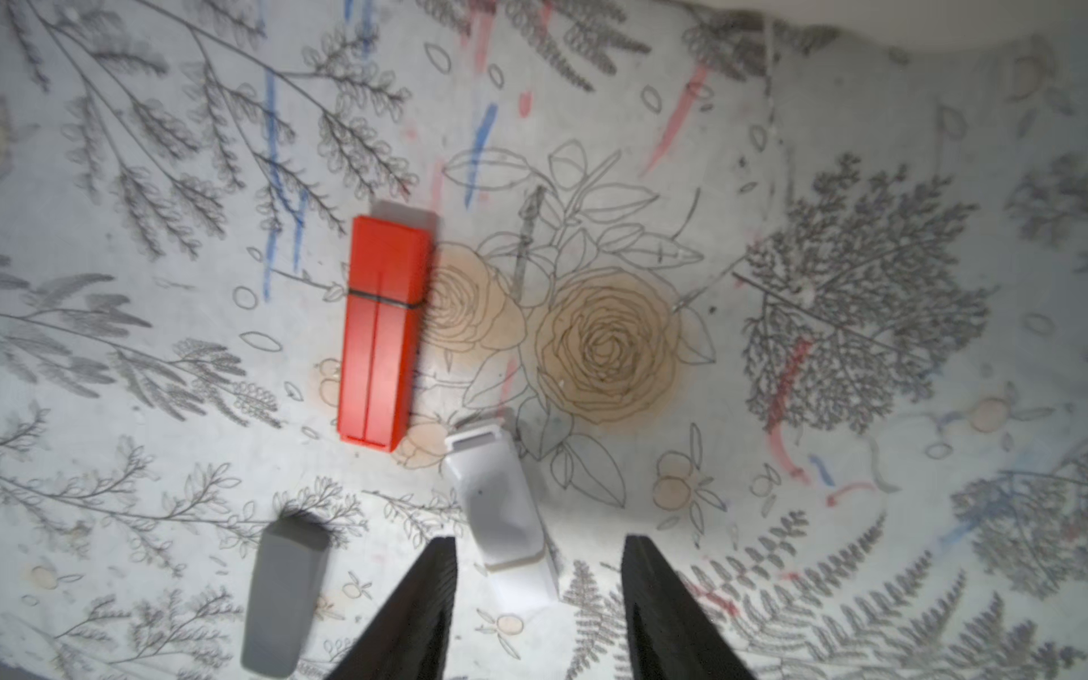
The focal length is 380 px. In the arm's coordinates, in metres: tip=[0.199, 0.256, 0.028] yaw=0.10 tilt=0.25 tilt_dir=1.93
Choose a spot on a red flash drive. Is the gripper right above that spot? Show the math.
Red flash drive: pixel (391, 249)
Where the gripper would land: (543, 526)
Error right in the image ~ -0.035 m
Error up in the image ~ 0.070 m
Image right, in the arm's axes = (cos(yaw), sin(yaw)) = (cos(0.10), sin(0.10)) = (0.995, 0.100)
Image up, in the arm's axes = (-sin(yaw), cos(yaw)) = (-0.100, 0.995)
Move = error right * image right + error up * image up = -0.035 * (0.995, 0.100) + 0.070 * (-0.100, 0.995) = (-0.042, 0.066) m
Target = tip + move = (0.199, 0.256) + (-0.042, 0.066) = (0.157, 0.322) m
Length of the move = sqrt((-0.042)**2 + 0.066**2) = 0.078 m
Lined up (within 0.02 m)? 0.078 >= 0.02, so no
